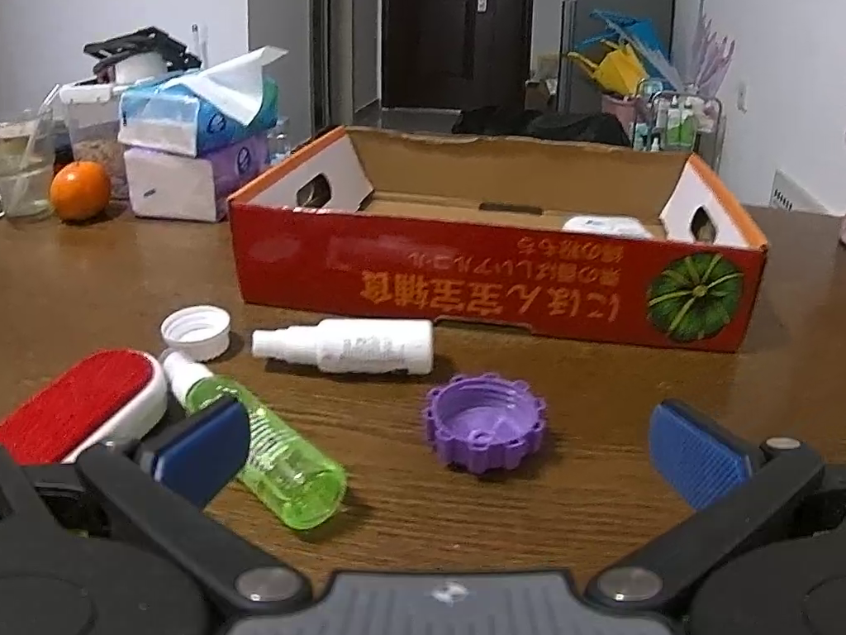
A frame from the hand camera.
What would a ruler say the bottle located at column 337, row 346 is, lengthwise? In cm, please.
Maybe 9.7 cm.

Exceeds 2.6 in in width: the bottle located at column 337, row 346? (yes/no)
No

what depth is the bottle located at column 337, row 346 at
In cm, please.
I'd estimate 30.9 cm.

